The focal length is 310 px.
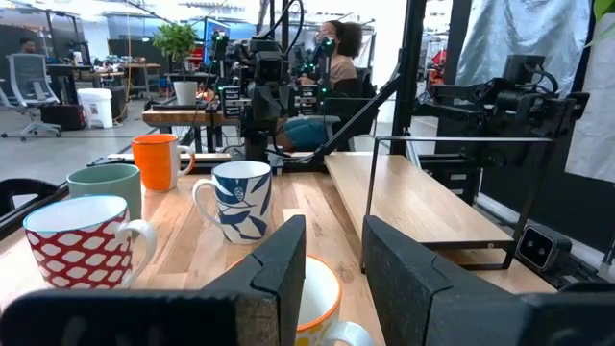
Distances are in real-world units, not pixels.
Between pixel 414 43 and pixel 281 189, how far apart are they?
0.454 m

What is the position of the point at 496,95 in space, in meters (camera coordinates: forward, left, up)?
(0.793, -0.479, 0.206)

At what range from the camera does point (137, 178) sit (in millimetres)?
452

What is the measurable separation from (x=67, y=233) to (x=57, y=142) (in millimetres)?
4970

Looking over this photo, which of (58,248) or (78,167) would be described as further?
(78,167)

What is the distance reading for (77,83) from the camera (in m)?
5.150

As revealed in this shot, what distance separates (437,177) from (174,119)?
4.655 feet

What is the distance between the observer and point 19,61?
13.984 feet

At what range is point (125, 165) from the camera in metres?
0.475

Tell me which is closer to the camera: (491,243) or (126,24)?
(491,243)

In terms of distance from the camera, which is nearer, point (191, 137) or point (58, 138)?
point (191, 137)

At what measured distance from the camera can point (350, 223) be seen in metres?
0.522

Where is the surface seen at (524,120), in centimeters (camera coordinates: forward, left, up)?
(64.4, -44.8, 11.6)

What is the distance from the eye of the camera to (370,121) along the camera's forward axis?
78.0 centimetres

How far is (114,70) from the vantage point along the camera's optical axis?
5.021 m

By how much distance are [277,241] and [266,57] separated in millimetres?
539

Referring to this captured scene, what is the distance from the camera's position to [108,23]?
4828mm

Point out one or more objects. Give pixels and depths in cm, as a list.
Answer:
- white mug [312,287]: 22.0 cm
